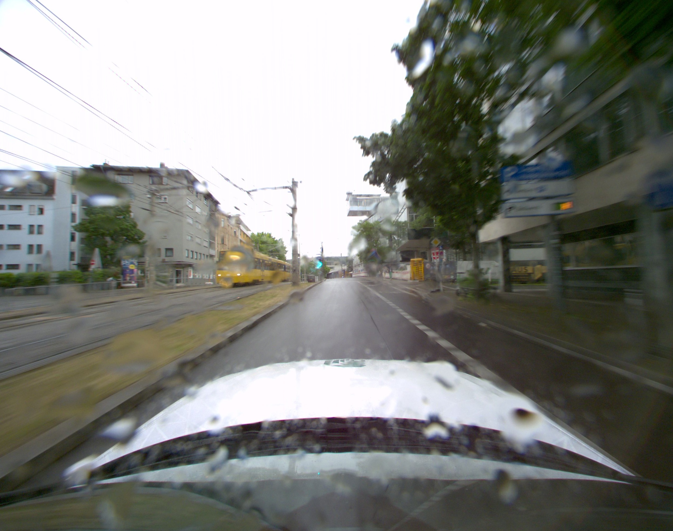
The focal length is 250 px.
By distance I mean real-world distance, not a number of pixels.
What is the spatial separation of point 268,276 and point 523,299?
87.0 feet

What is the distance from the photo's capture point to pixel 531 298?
10.4m

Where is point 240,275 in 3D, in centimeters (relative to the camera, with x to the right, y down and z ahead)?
(-914, 99, 2285)

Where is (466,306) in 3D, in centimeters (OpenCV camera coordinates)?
(453, 150, 908)

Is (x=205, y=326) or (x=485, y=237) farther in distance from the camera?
(x=485, y=237)

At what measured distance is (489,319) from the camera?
6.81 metres

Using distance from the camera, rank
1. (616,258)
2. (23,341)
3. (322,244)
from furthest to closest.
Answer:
(322,244) → (616,258) → (23,341)

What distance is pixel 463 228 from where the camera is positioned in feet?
35.0

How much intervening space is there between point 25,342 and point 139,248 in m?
33.8

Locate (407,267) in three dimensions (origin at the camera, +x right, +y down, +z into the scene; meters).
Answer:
(7.41, 0.44, 28.23)

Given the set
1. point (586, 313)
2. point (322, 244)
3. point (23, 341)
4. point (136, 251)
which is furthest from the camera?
point (322, 244)

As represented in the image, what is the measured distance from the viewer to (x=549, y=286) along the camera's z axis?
406 inches

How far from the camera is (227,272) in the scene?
2271 centimetres

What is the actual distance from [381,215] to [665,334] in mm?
64796

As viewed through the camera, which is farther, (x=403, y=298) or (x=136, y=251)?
(x=136, y=251)

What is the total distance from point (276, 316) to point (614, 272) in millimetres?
13623

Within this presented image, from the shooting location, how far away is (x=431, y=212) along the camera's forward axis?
34.9 ft

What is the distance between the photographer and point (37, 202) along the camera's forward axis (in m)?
34.9

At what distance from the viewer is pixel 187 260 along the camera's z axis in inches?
1558

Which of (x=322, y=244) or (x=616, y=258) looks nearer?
(x=616, y=258)

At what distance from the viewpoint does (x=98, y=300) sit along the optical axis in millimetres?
12982

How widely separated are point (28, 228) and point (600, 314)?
57.2 m

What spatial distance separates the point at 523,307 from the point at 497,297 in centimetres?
371
